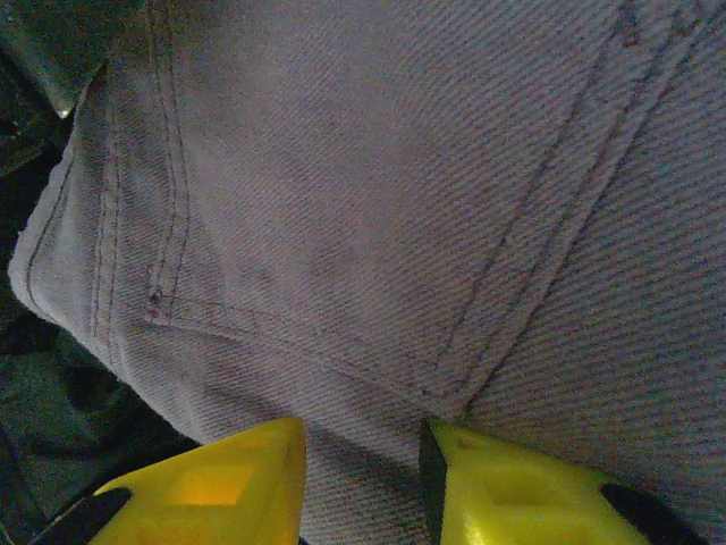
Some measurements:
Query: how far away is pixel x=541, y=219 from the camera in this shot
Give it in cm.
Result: approx. 7.3 centimeters
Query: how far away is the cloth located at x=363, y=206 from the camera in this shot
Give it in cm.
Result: approx. 8.9 centimeters
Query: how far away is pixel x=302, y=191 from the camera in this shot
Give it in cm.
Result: approx. 9.6 centimeters
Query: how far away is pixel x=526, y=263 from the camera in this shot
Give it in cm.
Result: approx. 7.5 centimeters
